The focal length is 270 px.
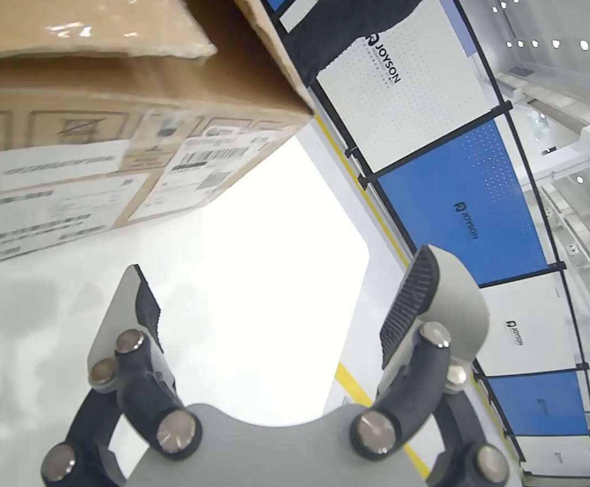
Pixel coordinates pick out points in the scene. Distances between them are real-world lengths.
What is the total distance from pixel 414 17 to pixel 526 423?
440.5cm

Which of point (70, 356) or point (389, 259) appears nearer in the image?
point (70, 356)

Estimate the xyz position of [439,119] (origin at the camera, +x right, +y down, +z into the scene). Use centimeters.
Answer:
(110.4, -93.9, 202.1)

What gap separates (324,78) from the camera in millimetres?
2132

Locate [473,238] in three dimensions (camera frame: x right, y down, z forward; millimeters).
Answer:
(1637, -24, 2471)

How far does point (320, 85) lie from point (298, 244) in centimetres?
218.7

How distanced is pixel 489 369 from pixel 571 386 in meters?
0.789

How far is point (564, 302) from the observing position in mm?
2368

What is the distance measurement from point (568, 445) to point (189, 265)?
4.935m

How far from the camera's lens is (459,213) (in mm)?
2387

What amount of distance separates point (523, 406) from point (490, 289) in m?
1.673

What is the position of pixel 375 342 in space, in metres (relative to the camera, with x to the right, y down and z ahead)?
(0.515, 0.663, 1.782)

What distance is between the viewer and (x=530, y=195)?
2.061 m

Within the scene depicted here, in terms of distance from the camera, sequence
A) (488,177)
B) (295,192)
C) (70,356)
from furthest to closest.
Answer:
(488,177) > (295,192) > (70,356)

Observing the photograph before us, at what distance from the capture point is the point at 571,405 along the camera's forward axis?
9.036 ft

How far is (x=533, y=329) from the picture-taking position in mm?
2619

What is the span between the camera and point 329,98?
86.91 inches

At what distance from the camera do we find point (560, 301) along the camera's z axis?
2.379m

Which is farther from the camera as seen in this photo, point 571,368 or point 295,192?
point 571,368

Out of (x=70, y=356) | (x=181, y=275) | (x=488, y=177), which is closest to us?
(x=70, y=356)

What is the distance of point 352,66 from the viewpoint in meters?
2.005

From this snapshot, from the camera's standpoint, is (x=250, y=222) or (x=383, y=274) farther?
(x=383, y=274)

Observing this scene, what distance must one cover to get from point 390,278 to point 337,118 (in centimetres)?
143.1
